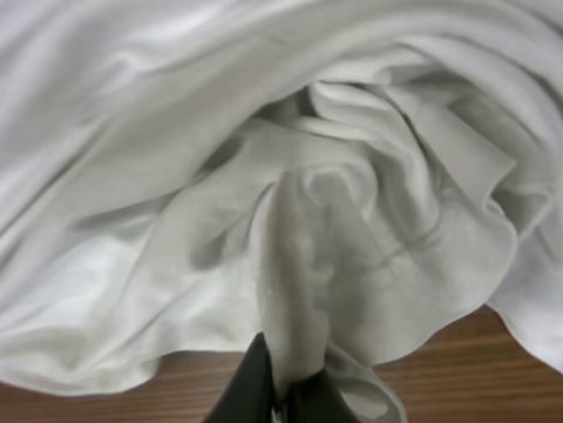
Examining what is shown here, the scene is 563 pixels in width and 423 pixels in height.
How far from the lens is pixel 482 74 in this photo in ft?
0.356

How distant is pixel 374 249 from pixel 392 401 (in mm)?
75

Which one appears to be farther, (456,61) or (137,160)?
(137,160)

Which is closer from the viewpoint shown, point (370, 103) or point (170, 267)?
point (370, 103)

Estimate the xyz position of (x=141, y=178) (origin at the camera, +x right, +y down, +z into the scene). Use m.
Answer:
(-0.058, -0.014, 0.158)

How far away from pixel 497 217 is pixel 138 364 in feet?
0.610

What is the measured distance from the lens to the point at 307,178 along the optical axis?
0.449 ft

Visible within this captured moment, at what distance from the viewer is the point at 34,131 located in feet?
0.554

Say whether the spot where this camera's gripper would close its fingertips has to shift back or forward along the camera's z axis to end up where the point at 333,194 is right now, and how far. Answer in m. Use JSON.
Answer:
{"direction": "forward", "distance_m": 0.042}

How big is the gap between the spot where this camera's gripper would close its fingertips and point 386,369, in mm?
83

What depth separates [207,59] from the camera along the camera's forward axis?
13.5 cm

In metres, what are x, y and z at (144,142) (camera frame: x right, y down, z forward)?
(-0.055, -0.028, 0.154)

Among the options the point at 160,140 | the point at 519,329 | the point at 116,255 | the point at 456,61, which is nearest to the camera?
the point at 456,61

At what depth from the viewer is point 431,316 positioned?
139mm

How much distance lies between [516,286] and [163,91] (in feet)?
0.473

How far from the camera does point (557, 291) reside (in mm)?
122

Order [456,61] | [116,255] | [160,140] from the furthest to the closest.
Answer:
[116,255] > [160,140] > [456,61]

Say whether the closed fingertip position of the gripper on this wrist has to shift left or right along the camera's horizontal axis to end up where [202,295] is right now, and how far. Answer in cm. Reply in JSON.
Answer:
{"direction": "left", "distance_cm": 3.6}

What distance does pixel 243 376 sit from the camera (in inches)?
2.71

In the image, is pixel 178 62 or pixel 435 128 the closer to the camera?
pixel 435 128

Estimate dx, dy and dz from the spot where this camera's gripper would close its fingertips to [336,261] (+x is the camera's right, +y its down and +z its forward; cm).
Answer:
(1.9, -1.6, 4.8)

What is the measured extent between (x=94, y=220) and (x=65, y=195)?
0.017 m

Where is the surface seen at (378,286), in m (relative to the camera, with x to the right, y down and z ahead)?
(0.036, 0.028, 0.141)

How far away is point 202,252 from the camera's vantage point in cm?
15.8

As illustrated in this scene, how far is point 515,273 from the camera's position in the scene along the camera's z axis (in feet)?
0.407

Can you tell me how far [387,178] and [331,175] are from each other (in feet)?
0.064

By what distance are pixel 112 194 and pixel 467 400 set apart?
0.561 feet
